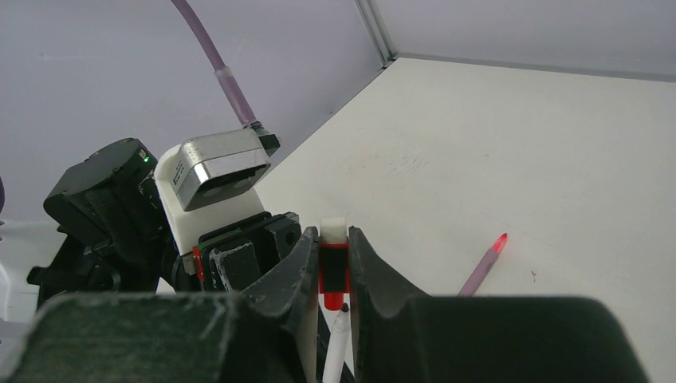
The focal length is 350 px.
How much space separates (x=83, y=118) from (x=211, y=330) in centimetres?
67.2

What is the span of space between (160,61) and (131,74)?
0.052 metres

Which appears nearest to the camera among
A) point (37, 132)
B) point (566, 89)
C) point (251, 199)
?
point (251, 199)

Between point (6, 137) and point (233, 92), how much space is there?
21.09 inches

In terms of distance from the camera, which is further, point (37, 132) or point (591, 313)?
point (37, 132)

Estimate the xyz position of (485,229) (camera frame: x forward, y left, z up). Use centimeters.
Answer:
(37.7, -16.2, -3.8)

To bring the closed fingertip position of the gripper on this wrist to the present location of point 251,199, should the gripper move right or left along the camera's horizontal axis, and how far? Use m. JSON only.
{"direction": "left", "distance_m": 0.053}

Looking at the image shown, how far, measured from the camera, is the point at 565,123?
1.379 feet

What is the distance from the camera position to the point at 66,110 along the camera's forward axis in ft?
1.763

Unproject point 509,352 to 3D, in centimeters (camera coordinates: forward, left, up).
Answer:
(3.1, -1.6, -1.5)

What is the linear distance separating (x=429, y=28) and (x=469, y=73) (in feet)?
0.450

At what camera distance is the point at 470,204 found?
40.8 cm

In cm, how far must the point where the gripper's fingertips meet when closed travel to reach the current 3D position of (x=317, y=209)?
38.5

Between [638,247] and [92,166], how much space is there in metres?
0.434

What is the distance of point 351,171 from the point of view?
55.8cm

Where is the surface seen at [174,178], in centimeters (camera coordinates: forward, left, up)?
(17.7, 8.4, 0.8)

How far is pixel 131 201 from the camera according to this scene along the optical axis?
0.717 feet

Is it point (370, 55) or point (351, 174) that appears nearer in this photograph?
point (351, 174)

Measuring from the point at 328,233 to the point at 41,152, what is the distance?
61.9cm

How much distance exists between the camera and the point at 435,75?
0.631m

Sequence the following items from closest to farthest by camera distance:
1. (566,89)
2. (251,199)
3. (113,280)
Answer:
1. (251,199)
2. (113,280)
3. (566,89)

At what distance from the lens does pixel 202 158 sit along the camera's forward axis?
0.526 ft

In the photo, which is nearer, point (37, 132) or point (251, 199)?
point (251, 199)

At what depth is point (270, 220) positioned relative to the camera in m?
0.214

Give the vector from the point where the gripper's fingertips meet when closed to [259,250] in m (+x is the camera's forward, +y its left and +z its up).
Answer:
(0.056, 0.046, -0.015)

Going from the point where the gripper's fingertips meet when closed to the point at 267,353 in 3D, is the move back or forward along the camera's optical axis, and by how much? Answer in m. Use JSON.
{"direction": "back", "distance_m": 0.099}

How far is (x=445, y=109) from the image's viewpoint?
1.802 ft
